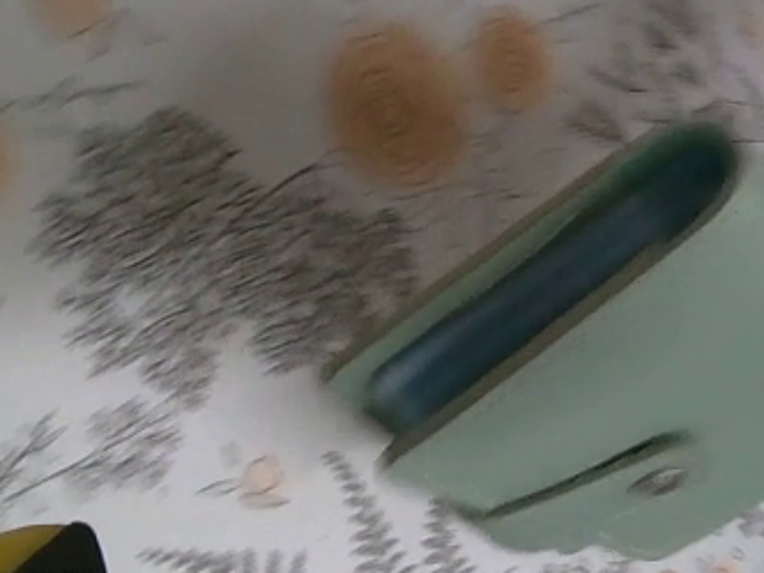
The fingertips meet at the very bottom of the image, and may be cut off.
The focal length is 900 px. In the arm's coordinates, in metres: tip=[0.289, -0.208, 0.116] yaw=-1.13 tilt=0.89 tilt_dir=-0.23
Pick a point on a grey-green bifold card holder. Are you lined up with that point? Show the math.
Grey-green bifold card holder: pixel (629, 369)
Going straight down, the gripper lands at: (133, 499)
Error right in the image ≈ 0.052 m
Error up in the image ≈ 0.022 m
Image right, in the arm's axes = (cos(yaw), sin(yaw)) = (cos(-1.13), sin(-1.13)) = (0.427, -0.904)
Image up, in the arm's axes = (-sin(yaw), cos(yaw)) = (0.904, 0.427)
Move = error right × image right + error up × image up = 0.052 × (0.427, -0.904) + 0.022 × (0.904, 0.427) = (0.042, -0.038) m
Target = tip + move = (0.289, -0.208) + (0.042, -0.038) = (0.331, -0.246) m
Length of the move = √(0.042² + (-0.038)²) = 0.057 m
Lined up (within 0.02 m)? 0.057 ≥ 0.02, so no
